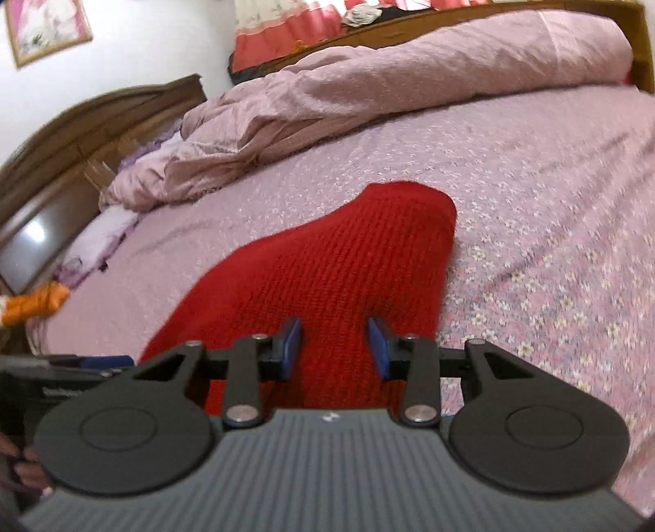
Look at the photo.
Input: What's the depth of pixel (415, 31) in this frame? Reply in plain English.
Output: The range from the camera to pixel (415, 31) is 68.1 in.
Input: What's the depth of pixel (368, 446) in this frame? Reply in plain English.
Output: The range from the camera to pixel (368, 446) is 1.9 in.
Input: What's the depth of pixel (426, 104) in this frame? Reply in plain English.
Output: The range from the camera to pixel (426, 104) is 23.5 in.
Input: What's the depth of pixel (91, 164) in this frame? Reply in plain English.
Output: The range from the camera to pixel (91, 164) is 44.0 in.
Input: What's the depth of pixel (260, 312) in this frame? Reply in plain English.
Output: The range from the camera to pixel (260, 312) is 6.0 in.
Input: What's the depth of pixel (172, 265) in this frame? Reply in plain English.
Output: The range from the camera to pixel (172, 265) is 19.1 in.
